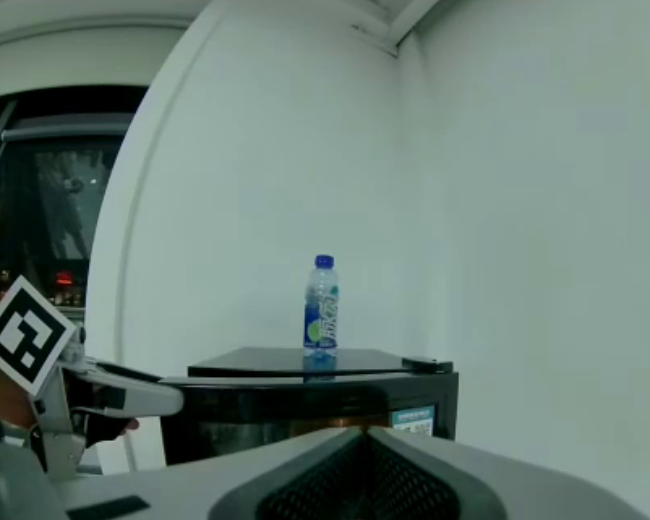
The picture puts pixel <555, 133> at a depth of 47 centimeters.
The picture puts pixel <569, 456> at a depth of 27 centimeters.
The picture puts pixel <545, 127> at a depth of 50 centimeters.
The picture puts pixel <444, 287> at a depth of 74 centimeters.
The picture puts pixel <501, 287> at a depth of 57 centimeters.
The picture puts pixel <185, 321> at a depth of 62 centimeters.
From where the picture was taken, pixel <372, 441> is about 8 centimeters away.
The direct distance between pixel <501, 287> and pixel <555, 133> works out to 47 centimeters.
